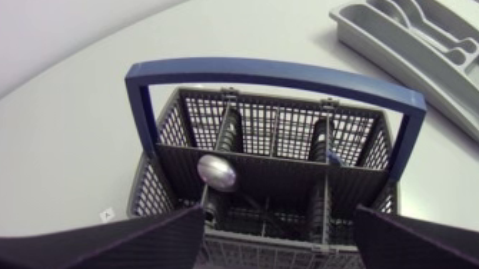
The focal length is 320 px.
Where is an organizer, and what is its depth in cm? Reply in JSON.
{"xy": [399, 27], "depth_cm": 53.5}
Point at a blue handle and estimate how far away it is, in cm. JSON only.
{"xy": [262, 72], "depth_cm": 19.5}
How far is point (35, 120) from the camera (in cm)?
43.5
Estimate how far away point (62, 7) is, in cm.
48.0
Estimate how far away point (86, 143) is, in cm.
41.5
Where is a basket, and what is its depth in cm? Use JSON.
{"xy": [313, 152], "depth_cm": 32.7}
